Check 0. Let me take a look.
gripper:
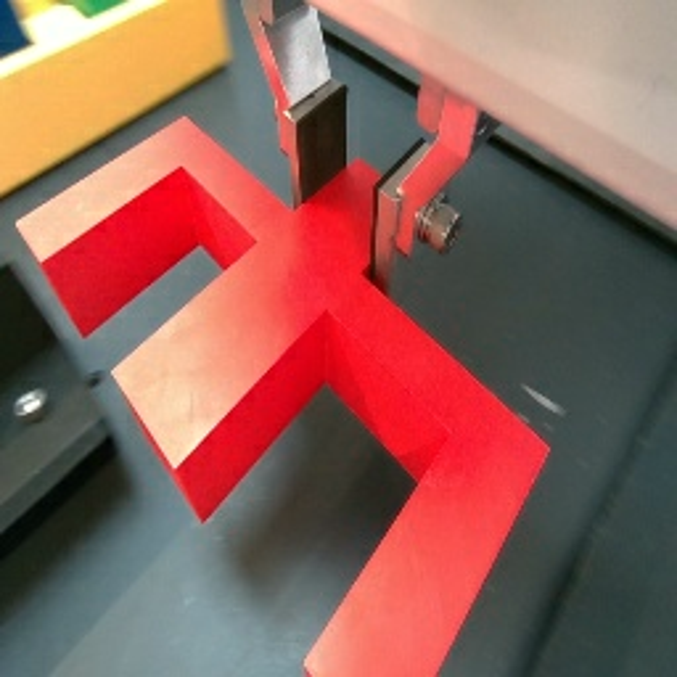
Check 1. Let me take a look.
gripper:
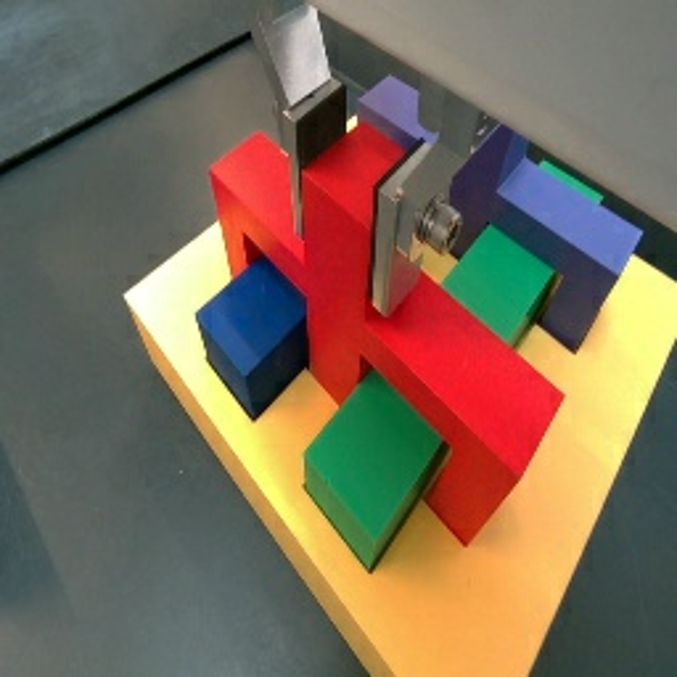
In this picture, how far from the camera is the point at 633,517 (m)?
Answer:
0.229
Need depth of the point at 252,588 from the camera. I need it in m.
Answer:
0.211
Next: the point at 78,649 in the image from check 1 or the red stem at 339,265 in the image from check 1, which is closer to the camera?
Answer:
red stem at 339,265 in the image from check 1
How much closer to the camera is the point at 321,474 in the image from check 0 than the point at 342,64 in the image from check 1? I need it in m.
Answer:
0.253
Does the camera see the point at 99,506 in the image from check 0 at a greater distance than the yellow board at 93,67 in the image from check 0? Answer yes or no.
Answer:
no
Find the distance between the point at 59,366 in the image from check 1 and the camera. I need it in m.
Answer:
0.270
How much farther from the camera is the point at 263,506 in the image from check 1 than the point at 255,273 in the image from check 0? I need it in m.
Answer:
0.067
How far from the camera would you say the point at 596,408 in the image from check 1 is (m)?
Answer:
0.198
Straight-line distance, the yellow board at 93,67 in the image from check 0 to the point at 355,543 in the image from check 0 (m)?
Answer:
0.289
